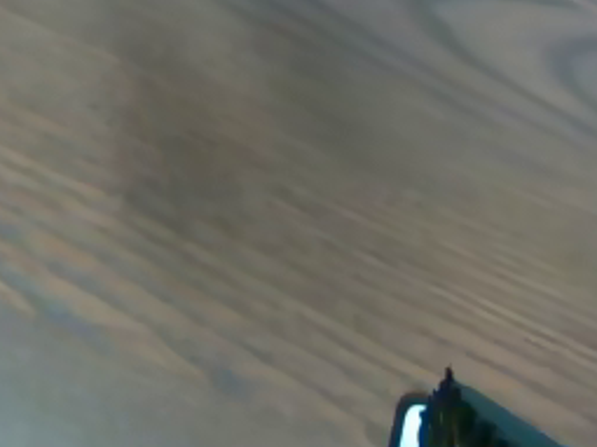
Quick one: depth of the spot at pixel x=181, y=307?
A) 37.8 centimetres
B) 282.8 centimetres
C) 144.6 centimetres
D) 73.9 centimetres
A

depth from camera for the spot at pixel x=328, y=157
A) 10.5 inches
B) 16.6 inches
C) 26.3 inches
B

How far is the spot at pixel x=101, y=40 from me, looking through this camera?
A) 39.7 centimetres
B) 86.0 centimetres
A

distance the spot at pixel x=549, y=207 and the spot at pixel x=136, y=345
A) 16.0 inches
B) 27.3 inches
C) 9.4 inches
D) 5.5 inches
C

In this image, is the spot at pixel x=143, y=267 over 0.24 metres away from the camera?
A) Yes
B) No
A

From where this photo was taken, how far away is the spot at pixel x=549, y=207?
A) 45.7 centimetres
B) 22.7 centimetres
A

